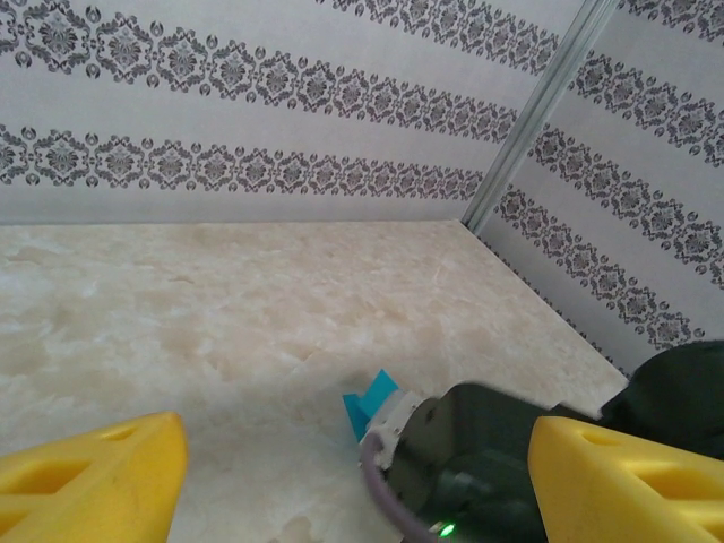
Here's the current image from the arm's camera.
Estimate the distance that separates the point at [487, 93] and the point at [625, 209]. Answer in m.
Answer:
Around 0.308 m
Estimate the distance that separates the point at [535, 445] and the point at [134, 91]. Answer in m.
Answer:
Around 0.559 m
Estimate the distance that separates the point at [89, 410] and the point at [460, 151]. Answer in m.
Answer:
Around 0.724 m
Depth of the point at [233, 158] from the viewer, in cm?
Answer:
Around 61.9 cm
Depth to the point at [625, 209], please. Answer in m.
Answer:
Around 0.744 m
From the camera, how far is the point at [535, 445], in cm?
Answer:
Around 9.3 cm
